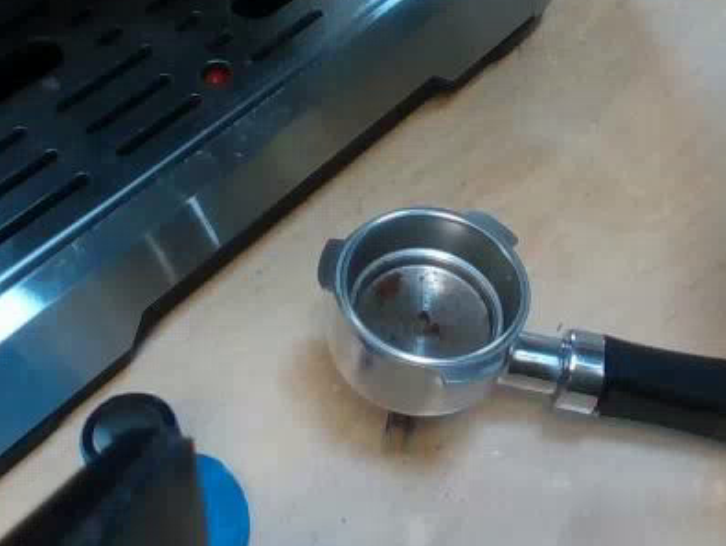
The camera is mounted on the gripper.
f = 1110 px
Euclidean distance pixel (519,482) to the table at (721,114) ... 19.6 centimeters
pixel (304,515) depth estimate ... 35.8 centimeters
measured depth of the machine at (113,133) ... 38.2 centimeters
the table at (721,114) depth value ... 46.2 centimeters
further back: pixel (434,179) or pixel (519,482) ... pixel (434,179)
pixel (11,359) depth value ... 34.1 centimeters
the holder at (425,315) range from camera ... 34.9 centimeters
